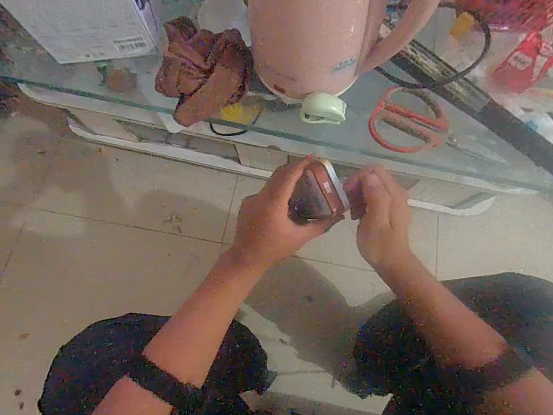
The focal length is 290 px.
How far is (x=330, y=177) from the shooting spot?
1.083ft

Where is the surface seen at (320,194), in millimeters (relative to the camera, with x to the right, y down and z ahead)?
(51, -15, 333)

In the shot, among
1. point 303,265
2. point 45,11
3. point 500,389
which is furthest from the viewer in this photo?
point 303,265

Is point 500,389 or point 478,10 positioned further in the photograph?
point 478,10

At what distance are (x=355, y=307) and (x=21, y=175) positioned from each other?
119.5cm

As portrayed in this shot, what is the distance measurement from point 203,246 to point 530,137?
777mm

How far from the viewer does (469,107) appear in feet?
1.311

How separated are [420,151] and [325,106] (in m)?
0.147

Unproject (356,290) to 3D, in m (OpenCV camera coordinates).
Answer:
(0.219, 0.228, 0.794)

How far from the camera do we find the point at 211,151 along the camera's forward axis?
777mm

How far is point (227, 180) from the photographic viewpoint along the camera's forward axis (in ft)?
2.935

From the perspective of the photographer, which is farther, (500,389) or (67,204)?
(67,204)

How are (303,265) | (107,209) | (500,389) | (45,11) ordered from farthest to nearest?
(107,209) → (303,265) → (45,11) → (500,389)

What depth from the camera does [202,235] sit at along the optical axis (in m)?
0.875

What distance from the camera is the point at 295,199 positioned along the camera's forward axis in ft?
1.113

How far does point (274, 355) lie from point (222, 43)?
0.705m

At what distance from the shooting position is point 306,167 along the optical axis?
333 millimetres

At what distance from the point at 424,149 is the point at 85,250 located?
34.83 inches

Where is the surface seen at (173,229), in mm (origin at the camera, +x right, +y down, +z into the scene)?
(-310, 66, 874)

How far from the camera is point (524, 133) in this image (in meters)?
0.386

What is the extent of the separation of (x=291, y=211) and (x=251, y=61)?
0.237 metres

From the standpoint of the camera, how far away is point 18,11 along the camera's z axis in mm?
376
